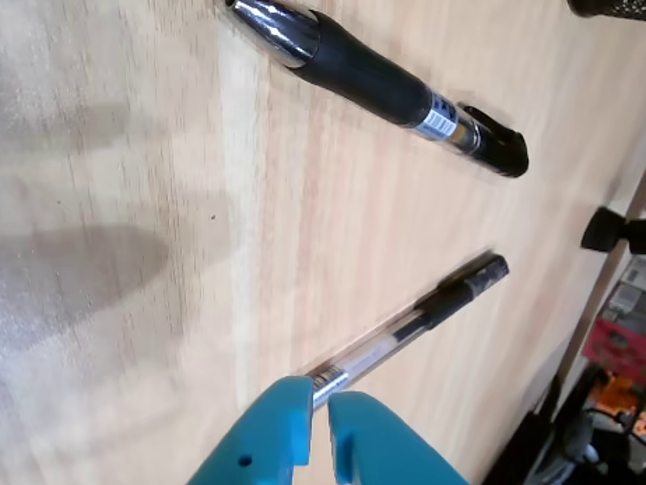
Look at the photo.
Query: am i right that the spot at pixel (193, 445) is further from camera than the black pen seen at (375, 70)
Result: yep
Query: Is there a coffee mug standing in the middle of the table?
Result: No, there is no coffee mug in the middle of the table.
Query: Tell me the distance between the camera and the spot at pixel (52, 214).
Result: Maybe 93 mm.
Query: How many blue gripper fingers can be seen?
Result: Two blue gripper fingers can be seen.
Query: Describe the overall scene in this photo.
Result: A light wood-grain tabletop holds a thick black pen near the top and a slimmer clear pen with a black cap below it. Blue gripper fingers reach in from the bottom edge, close to the slimmer pen. Shadows fall on the left, and a cluttered area is visible beyond the table's edge at the lower right.
